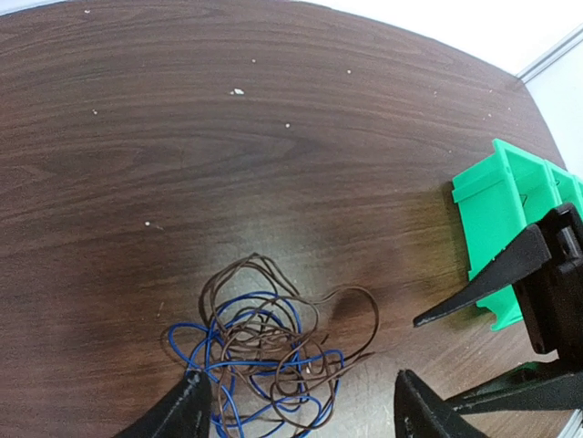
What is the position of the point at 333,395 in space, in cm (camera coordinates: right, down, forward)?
(2.5, 12.4, 20.2)

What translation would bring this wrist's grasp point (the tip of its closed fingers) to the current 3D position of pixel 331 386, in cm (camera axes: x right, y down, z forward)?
(2.2, 6.4, 11.1)

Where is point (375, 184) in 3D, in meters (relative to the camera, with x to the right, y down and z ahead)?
(0.070, -0.039, 0.275)

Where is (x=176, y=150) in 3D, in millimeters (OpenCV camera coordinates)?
(-94, -59, 217)

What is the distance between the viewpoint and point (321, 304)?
0.22 meters

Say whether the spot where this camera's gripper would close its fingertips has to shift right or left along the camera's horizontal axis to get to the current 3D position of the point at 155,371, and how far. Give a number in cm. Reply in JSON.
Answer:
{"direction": "left", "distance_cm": 9.4}

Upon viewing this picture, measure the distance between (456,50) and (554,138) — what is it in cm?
36.4

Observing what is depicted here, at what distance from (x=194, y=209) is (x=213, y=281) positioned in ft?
0.17

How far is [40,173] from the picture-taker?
0.17 meters

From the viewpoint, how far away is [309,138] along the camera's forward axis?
264 mm

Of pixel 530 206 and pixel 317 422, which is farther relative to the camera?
pixel 530 206

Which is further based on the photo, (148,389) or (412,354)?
(412,354)

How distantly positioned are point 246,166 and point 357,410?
20.9cm

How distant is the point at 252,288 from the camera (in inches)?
8.18

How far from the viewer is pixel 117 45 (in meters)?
0.22

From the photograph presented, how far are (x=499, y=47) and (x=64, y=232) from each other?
2.609 ft

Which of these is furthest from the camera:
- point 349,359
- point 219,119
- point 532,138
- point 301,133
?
point 532,138

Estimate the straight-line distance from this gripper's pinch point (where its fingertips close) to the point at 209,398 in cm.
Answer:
3.3

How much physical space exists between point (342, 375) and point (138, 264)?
0.548ft

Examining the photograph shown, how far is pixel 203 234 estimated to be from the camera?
206 mm

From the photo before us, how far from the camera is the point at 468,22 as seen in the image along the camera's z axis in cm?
42.7

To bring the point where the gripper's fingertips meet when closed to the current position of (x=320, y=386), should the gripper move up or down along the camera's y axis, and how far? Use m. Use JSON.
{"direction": "down", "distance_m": 0.062}

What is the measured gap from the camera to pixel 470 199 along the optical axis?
0.29m

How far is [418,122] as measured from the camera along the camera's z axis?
0.33m

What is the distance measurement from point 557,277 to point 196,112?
27.1 centimetres

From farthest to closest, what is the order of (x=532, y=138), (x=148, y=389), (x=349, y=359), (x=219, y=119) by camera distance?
1. (x=532, y=138)
2. (x=219, y=119)
3. (x=349, y=359)
4. (x=148, y=389)

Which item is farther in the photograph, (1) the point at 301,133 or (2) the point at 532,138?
(2) the point at 532,138
